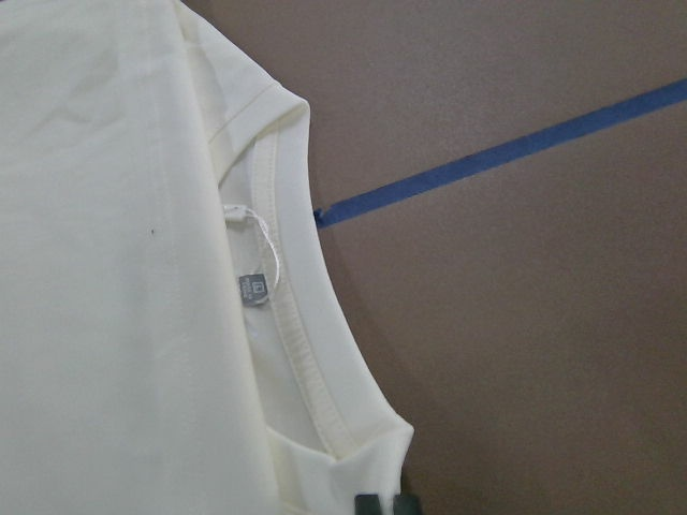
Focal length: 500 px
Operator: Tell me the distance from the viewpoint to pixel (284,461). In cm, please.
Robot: Estimated at 18.3 cm.
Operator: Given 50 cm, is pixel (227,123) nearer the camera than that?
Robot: Yes
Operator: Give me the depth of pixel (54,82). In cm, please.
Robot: 29.5 cm from the camera.
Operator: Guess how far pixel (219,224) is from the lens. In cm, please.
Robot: The depth is 23.1 cm.
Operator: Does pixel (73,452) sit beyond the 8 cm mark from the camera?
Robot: Yes
